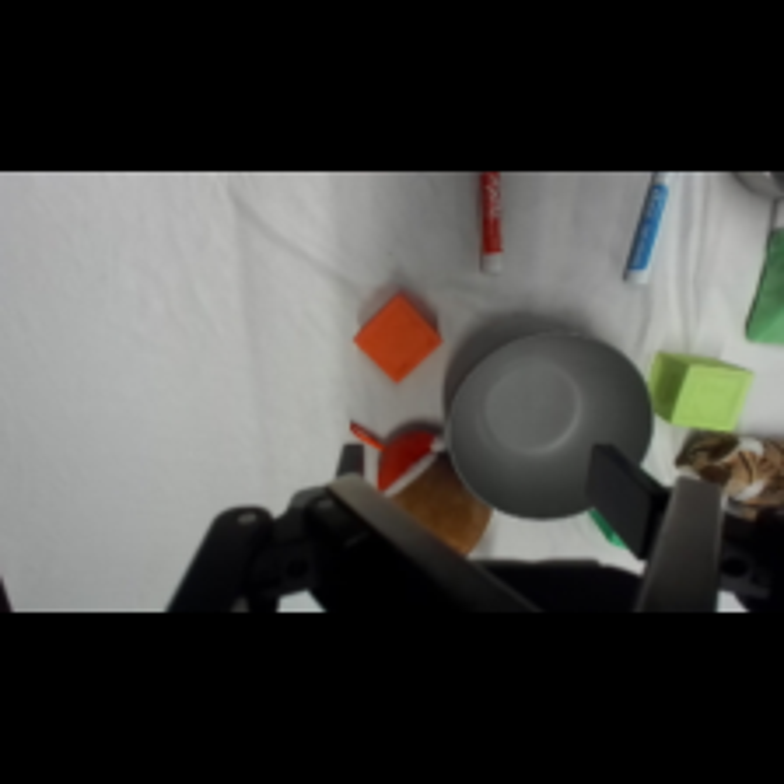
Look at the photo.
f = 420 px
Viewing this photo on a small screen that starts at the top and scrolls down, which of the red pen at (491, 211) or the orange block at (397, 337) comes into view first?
the red pen
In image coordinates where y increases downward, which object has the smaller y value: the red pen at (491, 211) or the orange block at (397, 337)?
the red pen
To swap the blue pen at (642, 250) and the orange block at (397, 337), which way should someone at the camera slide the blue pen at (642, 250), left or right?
left
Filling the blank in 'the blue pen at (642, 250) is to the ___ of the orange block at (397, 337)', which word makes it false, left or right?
left
